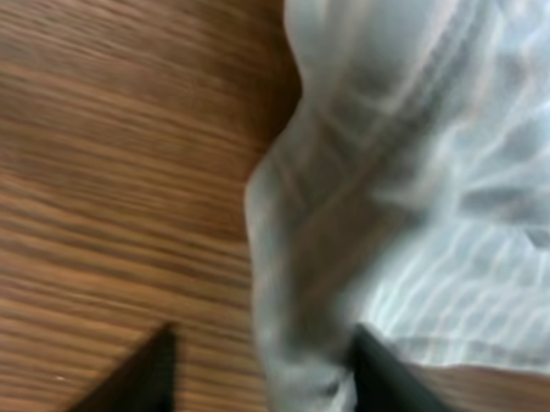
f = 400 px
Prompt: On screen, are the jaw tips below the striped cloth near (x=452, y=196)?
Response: Yes

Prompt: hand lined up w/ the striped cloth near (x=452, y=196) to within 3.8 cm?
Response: No

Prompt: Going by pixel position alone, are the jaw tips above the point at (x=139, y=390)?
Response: Yes

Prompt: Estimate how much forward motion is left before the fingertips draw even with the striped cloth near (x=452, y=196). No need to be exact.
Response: Approximately 0.03 m

